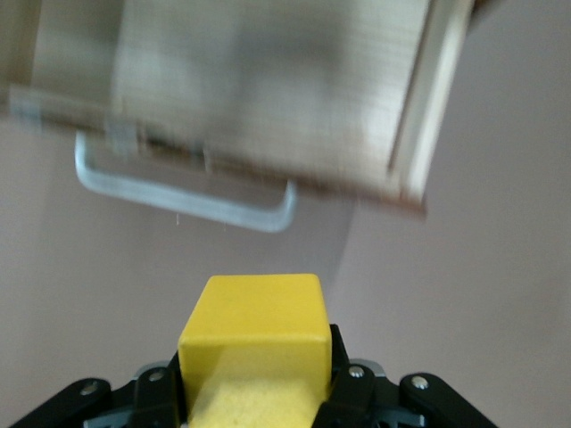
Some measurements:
Input: At which pixel can you see a handle, and how far away, in centimeters?
Output: [188, 201], 24.3 centimetres
Input: For the log: distance between the block @ [254, 342] and the surface at [161, 397]?
Output: roughly 3.1 centimetres
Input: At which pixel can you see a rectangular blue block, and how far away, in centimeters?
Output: rectangular blue block not found
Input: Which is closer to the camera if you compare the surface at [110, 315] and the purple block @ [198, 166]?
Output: not in this picture
